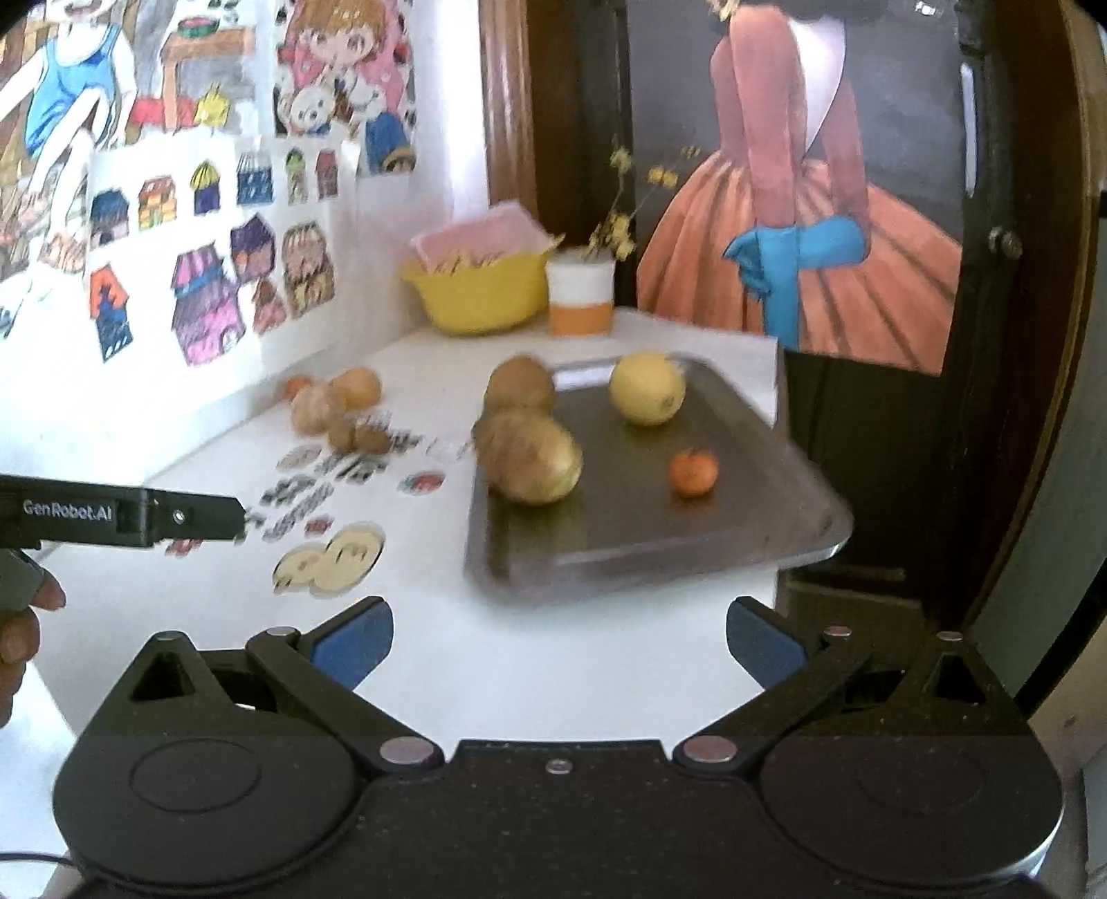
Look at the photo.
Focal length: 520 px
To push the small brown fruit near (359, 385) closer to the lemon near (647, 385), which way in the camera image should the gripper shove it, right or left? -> Right.
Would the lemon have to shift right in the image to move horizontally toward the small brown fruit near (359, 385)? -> No.
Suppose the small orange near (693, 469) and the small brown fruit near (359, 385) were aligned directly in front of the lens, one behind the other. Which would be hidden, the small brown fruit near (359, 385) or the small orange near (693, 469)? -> The small brown fruit.
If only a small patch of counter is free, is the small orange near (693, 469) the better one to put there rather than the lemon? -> Yes.
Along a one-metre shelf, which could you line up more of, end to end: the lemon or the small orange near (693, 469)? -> The small orange.
